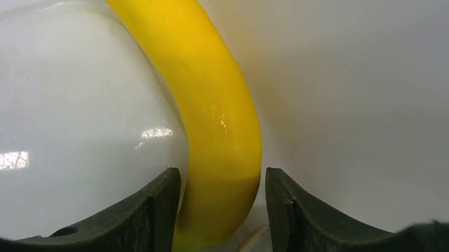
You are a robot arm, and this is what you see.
Question: Ignoring left-right and up-down, how far ahead of the fingers along the gripper's pointing direction is the banana near (211, 93), in metres?
Answer: roughly 0.011 m

Question: From the jaws, how far left or right is the banana near (211, 93), in metres?
Answer: 0.003 m to the left

